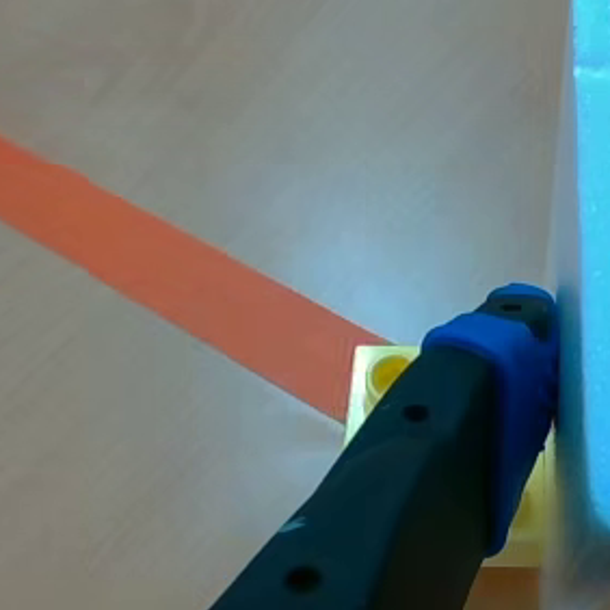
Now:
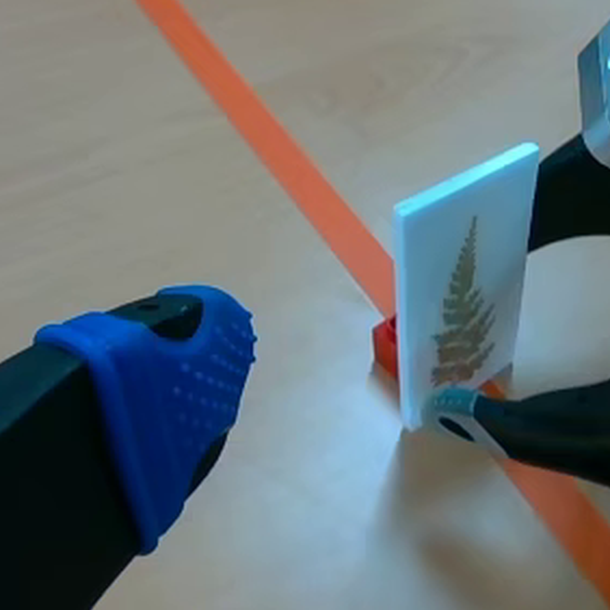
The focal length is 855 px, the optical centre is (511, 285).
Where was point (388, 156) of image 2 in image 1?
[254, 127]
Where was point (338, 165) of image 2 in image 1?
[168, 180]
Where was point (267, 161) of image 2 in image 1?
[26, 228]
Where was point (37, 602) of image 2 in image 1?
on the gripper
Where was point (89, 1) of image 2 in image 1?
out of view
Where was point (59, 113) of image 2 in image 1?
out of view
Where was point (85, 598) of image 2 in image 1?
on the gripper
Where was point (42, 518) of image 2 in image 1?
on the gripper
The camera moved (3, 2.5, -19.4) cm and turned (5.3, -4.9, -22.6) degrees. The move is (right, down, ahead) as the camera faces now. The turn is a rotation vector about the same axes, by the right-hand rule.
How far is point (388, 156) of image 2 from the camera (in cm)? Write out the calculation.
In image 1: (254, 127)
Lens distortion: small
Corrected for the turn = (254, 127) rotated by (-5.3, 4.9, 22.6) degrees = (396, 139)
Shift in y = 139 - 156 = -17 px
Pixels from centre = 139 - 285 = -146 px
Depth = (focal length * move down - pixels from centre * move ahead) / shift = (855 * 2.5 - (-146) * (-19.4)) / (-17) = (2137.5 - 2832.4) / (-17) = -694.9 / (-17) = 40.9 cm
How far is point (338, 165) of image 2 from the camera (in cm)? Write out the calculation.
In image 1: (168, 180)
Lens distortion: small
Corrected for the turn = (168, 180) rotated by (-5.3, 4.9, 22.6) degrees = (301, 155)
Shift in x = 301 - 338 = -37 px
Pixels from centre = 301 - 511 = -210 px
Depth = (focal length * move right - pixels from centre * move ahead) / shift = (855 * 3 - (-210) * (-19.4)) / (-37) = (2565 - 4074) / (-37) = -1509 / (-37) = 40.8 cm
